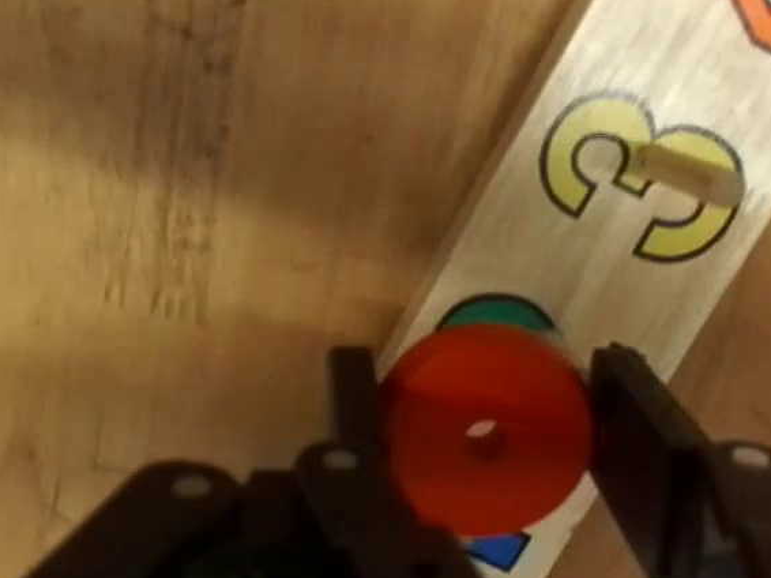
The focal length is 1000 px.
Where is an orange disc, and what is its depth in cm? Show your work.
Pixel: (485, 390)
Edges: (464, 326), (513, 532)
Apparent size = √((513 - 464)² + (532 - 326)²) = 212 px
True size ≈ 3.5 cm
Depth = focal length · true size / apparent size = 1000 · 3.5 / 212 = 16.5 cm
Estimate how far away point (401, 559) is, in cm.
9.8
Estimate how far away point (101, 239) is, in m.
0.205
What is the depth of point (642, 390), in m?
0.148
